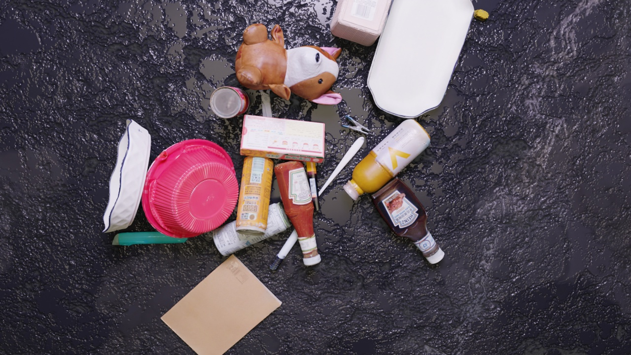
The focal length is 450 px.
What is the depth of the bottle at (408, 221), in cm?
91.4
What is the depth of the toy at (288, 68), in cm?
81.3
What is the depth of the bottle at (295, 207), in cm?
88.3
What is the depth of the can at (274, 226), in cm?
89.9
